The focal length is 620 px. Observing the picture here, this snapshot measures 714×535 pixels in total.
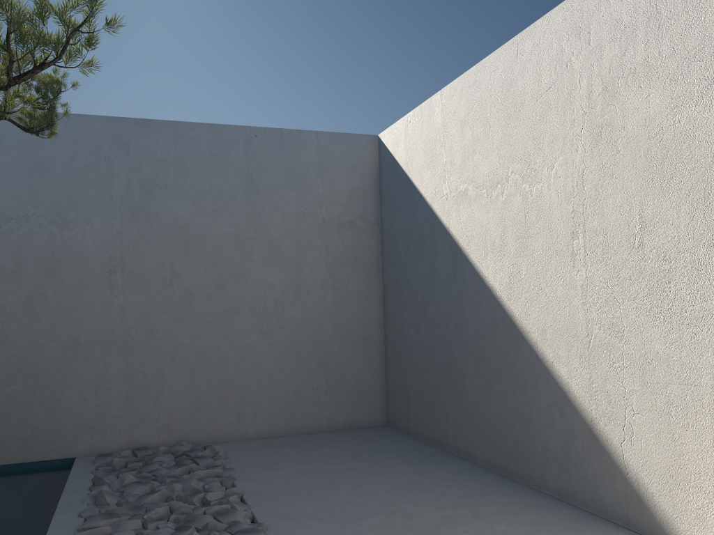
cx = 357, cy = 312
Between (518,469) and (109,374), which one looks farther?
(109,374)

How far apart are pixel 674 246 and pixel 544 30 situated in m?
1.56

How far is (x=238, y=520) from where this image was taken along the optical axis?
329cm

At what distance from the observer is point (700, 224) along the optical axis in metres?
2.59

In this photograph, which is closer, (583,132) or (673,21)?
(673,21)

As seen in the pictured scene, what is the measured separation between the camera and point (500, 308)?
13.2 ft

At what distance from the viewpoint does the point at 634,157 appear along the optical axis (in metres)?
2.92

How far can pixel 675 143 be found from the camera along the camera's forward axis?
269cm

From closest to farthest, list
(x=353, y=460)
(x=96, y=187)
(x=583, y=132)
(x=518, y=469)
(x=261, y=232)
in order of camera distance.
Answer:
(x=583, y=132), (x=518, y=469), (x=353, y=460), (x=96, y=187), (x=261, y=232)

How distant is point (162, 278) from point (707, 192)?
4.05m

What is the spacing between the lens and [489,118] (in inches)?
160

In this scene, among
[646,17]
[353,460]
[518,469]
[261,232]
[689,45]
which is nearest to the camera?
[689,45]

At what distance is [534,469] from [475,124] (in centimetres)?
231

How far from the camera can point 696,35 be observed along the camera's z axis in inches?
102

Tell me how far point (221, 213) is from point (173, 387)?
1.54 metres

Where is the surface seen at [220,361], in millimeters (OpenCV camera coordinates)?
(-1179, 424, 5332)

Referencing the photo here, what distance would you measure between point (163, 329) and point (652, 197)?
385 centimetres

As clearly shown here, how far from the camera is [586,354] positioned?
3.27 metres

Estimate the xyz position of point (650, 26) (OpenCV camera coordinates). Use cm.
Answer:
(133, -130, 280)

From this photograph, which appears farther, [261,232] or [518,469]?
[261,232]

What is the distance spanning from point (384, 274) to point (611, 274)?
9.54 feet

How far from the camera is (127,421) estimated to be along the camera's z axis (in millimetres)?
5070

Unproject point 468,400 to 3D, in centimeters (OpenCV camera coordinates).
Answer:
(80, 64, 443)
